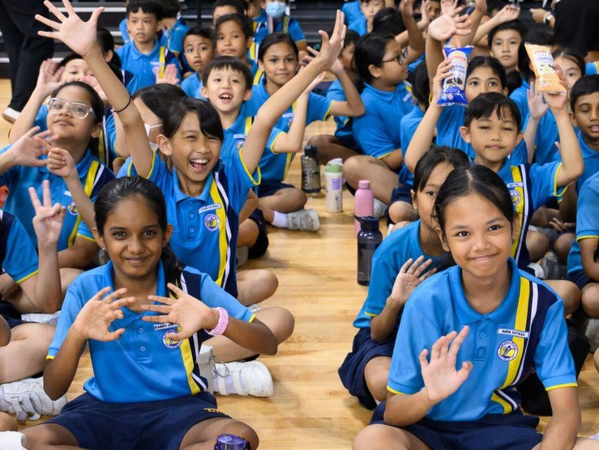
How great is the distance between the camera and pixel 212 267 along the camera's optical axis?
10.5ft

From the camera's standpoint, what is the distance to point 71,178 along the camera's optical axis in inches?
127

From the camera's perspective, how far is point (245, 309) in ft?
8.62

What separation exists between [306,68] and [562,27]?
8.04 feet

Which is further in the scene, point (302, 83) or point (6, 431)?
point (302, 83)

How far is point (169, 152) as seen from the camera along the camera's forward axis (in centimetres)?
326

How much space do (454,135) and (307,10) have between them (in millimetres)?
5506

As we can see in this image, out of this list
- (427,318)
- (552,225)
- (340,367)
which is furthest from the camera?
(552,225)

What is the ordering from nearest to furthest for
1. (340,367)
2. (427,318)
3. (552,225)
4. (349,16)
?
(427,318) → (340,367) → (552,225) → (349,16)

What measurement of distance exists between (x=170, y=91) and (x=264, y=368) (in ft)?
3.39

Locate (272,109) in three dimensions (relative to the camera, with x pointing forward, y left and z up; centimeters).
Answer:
(337, 9, 38)

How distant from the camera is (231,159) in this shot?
11.6ft

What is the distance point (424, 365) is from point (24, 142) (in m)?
1.70

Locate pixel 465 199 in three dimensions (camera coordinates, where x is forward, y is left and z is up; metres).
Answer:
(2.17, -0.36, 0.05)

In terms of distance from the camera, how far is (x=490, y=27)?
459 cm

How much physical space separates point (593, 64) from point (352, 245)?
202cm

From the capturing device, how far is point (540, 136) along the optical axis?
13.0 ft

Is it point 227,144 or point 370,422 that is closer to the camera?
point 370,422

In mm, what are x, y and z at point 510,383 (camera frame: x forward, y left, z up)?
(2275, -473, -354)

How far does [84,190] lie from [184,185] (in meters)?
0.41

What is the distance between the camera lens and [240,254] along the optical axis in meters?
4.07

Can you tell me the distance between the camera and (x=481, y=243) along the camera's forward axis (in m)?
2.13
